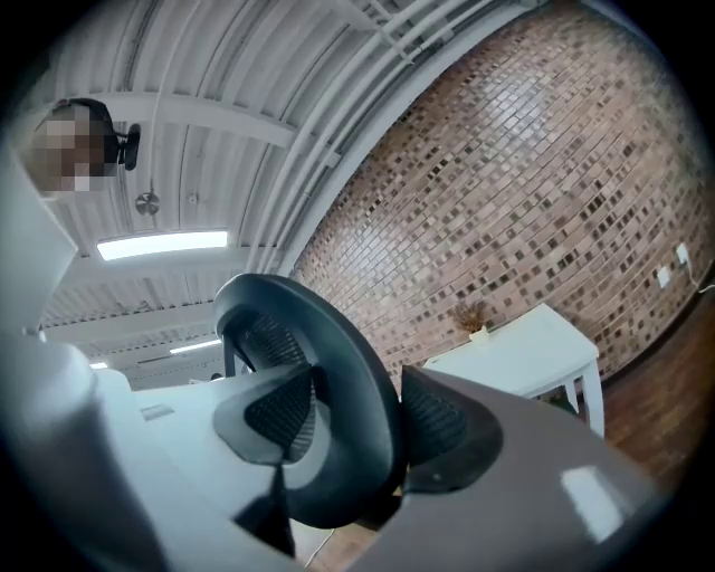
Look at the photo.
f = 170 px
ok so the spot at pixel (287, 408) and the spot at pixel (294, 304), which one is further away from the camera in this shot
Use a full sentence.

In this photo, of the spot at pixel (287, 408) and the spot at pixel (294, 304), the more distant one is the spot at pixel (294, 304).

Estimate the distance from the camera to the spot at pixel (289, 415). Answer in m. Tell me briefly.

The depth of the spot at pixel (289, 415) is 0.065 m.

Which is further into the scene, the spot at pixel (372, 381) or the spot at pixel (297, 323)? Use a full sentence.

In this photo, of the spot at pixel (372, 381) and the spot at pixel (297, 323), the more distant one is the spot at pixel (297, 323).

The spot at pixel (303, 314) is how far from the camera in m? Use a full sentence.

From the viewpoint of this photo, the spot at pixel (303, 314) is 0.095 m away.

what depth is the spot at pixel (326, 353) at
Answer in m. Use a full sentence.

The spot at pixel (326, 353) lies at roughly 0.087 m from the camera.

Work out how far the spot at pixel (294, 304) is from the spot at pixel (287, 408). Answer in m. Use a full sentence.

The spot at pixel (287, 408) lies at a distance from the spot at pixel (294, 304) of about 0.056 m.

